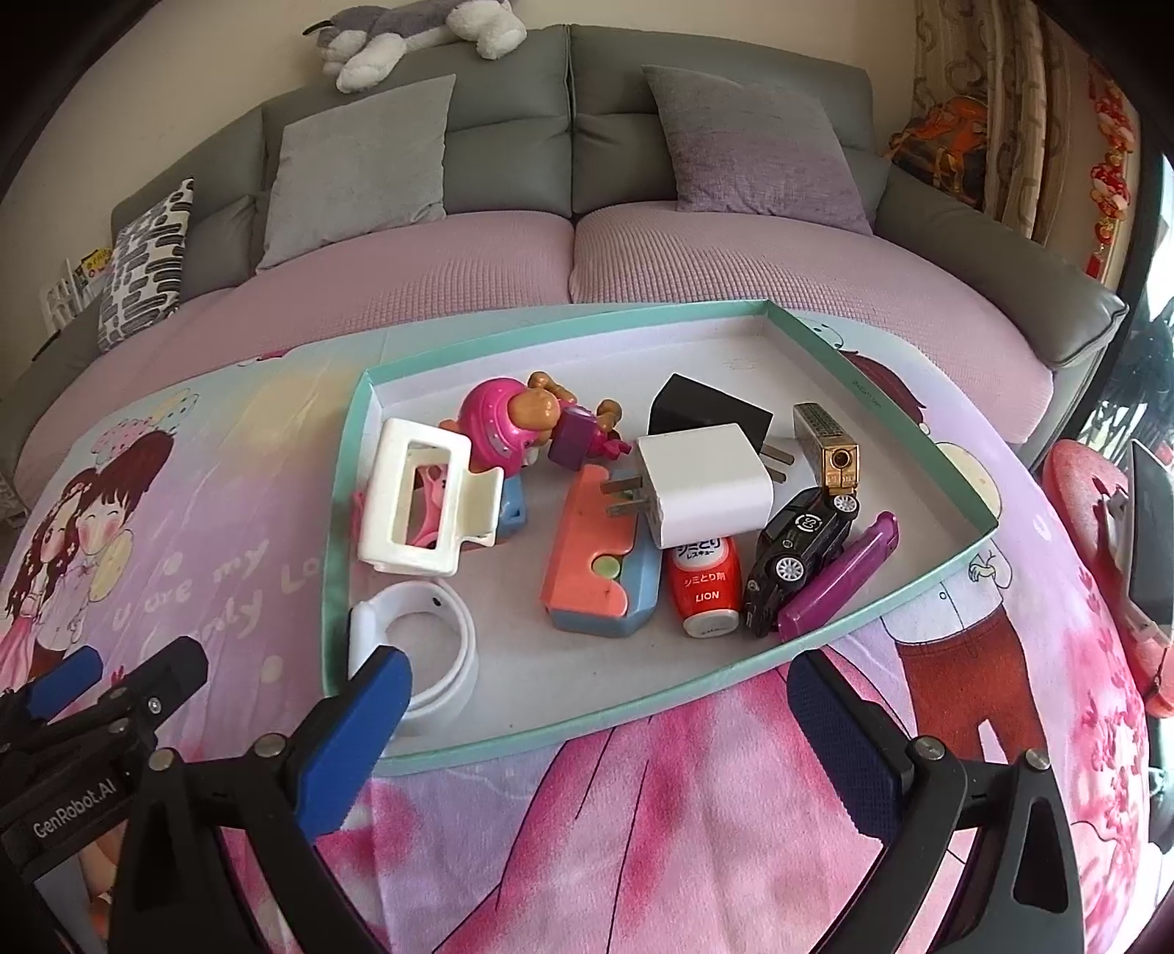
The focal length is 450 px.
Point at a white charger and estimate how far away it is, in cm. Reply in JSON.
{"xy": [704, 481], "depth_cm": 14.9}
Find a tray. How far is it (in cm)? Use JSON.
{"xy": [344, 514], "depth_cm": 18.4}
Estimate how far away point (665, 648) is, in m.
0.162
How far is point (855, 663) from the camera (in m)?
0.150
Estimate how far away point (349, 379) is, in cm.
29.2
